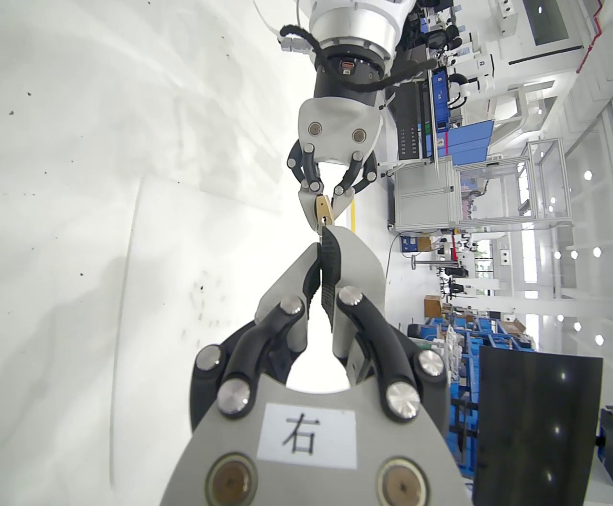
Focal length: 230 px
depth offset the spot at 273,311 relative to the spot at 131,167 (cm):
-13
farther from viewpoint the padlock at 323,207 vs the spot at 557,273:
spot at 557,273
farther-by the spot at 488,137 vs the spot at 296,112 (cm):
514
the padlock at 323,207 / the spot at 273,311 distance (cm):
13
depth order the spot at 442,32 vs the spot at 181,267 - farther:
spot at 442,32
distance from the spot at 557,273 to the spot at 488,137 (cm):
356
